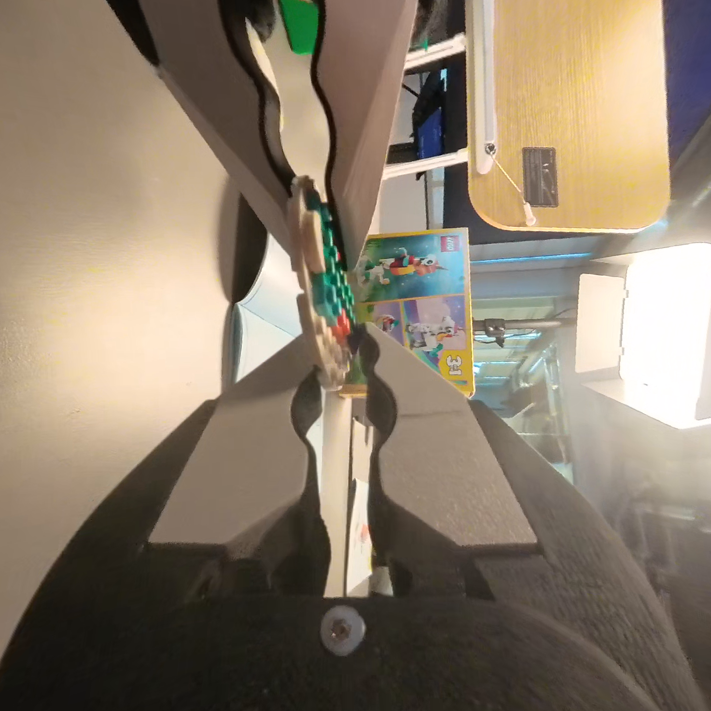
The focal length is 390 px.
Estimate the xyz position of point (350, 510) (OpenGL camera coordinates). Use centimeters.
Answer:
(-0.8, -18.8, -46.9)

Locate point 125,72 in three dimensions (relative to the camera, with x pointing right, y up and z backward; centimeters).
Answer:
(-8.3, 10.2, -13.9)

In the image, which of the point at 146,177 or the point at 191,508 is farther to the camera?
the point at 146,177

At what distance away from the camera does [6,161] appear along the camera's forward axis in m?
0.10

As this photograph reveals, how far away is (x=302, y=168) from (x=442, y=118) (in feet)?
4.87

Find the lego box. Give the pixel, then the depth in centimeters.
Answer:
(419, 303), 43.3 centimeters

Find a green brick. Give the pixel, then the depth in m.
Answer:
(298, 25), 0.288 m

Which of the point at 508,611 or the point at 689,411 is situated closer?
the point at 508,611

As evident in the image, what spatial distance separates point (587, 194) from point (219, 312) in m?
0.46

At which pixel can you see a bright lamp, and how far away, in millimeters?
(694, 333), 456 millimeters

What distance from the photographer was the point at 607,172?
46.5 cm

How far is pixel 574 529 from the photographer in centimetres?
6.7

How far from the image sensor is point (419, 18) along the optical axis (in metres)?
0.12

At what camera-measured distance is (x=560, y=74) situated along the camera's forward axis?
46.7 centimetres

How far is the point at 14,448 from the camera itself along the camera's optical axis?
0.323 ft

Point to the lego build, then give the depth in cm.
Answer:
[323, 293], 9.5 cm

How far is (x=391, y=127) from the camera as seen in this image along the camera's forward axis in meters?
0.10

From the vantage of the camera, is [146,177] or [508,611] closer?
[508,611]

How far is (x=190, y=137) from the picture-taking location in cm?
17.5

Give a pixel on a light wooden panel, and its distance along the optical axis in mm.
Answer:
(569, 88), 467 mm

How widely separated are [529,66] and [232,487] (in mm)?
578

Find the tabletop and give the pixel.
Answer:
(33, 248)

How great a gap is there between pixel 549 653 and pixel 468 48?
0.58 metres
